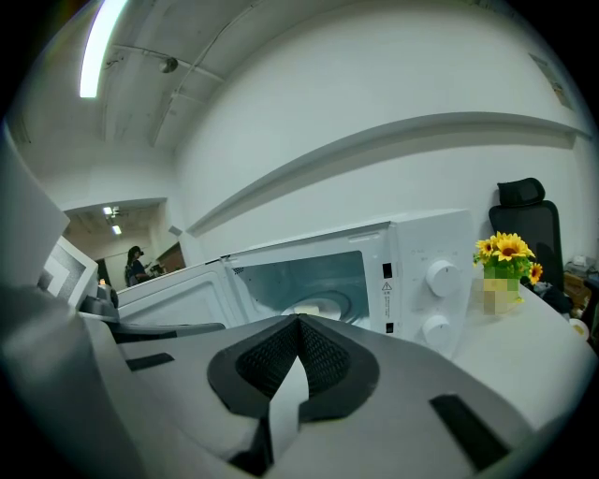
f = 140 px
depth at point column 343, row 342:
6.5 cm
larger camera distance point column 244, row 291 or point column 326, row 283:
point column 326, row 283
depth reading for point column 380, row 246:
18.0 cm
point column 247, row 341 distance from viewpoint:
6.5 cm
